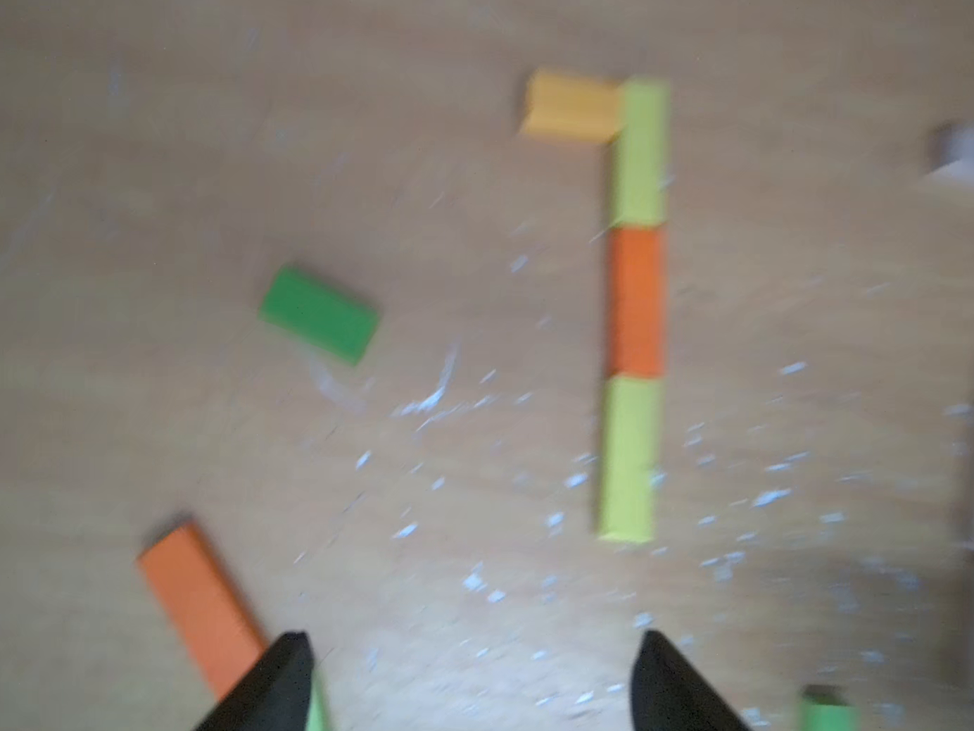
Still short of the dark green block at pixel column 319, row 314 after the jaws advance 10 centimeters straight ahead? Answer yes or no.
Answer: Yes.
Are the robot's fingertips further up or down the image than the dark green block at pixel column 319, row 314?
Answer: Down.
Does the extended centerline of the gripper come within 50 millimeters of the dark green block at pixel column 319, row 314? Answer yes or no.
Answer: No.
